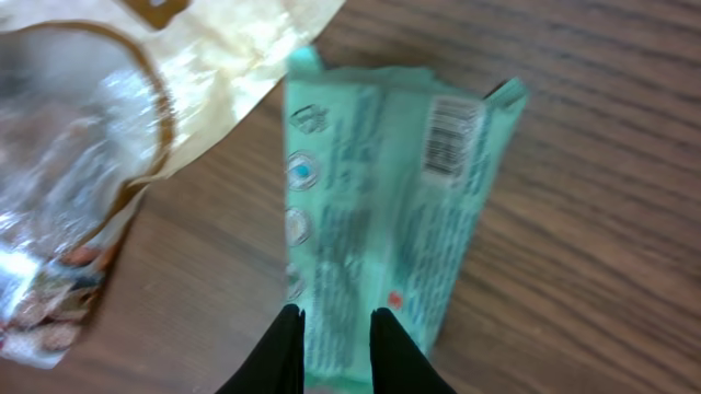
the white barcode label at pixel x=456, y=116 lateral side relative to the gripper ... right
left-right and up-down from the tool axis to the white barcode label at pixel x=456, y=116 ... right: 3cm; up: 5cm
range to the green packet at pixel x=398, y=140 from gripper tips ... 6cm
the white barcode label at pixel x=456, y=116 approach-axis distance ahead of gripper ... 4cm
